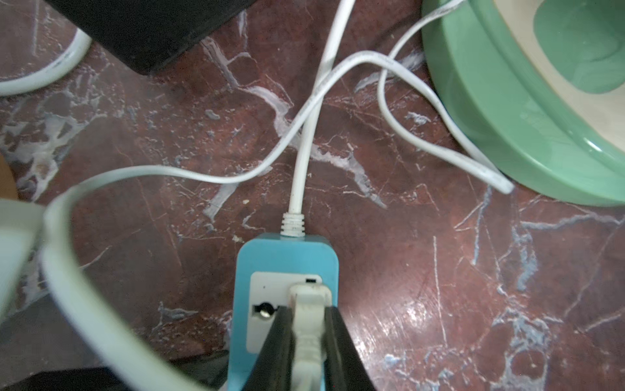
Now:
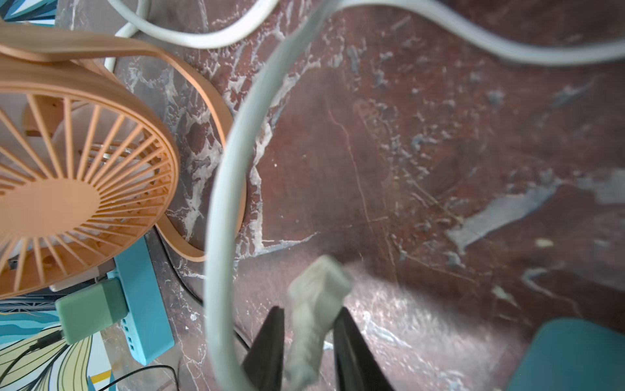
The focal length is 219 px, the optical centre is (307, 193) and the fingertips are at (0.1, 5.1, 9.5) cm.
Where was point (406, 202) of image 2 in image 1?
[177, 198]
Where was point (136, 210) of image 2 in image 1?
out of view
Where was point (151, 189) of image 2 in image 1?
out of view
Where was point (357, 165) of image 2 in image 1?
[140, 181]
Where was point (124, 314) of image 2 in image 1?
out of view
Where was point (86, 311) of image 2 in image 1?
out of view
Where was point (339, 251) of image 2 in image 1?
[131, 256]
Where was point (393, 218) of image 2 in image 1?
[170, 212]
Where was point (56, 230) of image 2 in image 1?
out of view
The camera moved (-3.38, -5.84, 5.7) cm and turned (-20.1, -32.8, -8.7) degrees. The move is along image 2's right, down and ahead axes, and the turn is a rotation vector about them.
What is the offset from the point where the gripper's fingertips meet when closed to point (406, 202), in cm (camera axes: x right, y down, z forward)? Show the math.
In image 1: (177, 198)
Lens distortion: small
With the camera's turn undone = (177, 198) rotated by (20.1, 32.8, 8.7) degrees = (319, 112)
Disparity in y = 112 - 202 = -90 px
Pixels from centre = 112 - 193 = -81 px
Depth = (focal length · move down - pixels from centre · move ahead) / disparity = (219 · (-5.84) - (-81) · 5.7) / (-90) = (-1278.96 - (-461.7)) / (-90) = -817.26 / (-90) = 9.1 cm
Right of the camera = (x - centre x) · depth / focal length = (406 - 307) · 9.1 / 219 = 4.1 cm
Down from the camera = (y - centre y) · depth / focal length = (202 - 193) · 9.1 / 219 = 0.4 cm
From the fingertips = (right, down, depth) - fingertips = (4.1, 0.4, 9.1) - (0.1, 5.1, 9.5) = (4.0, -4.7, -0.4) cm
Would the fingertips close on that exact spot? no
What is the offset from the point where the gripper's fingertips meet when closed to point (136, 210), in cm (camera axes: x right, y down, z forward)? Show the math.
In image 1: out of view, so can't triangulate
Depth ≈ 15.4 cm
Right of the camera = (x - centre x) · depth / focal length = (136 - 307) · 15.4 / 219 = -12.0 cm
Down from the camera = (y - centre y) · depth / focal length = (210 - 193) · 15.4 / 219 = 1.2 cm
From the fingertips = (right, down, depth) - fingertips = (-12.0, 1.2, 15.4) - (0.1, 5.1, 9.5) = (-12.1, -3.9, 5.9) cm
Would the fingertips close on that exact spot? no
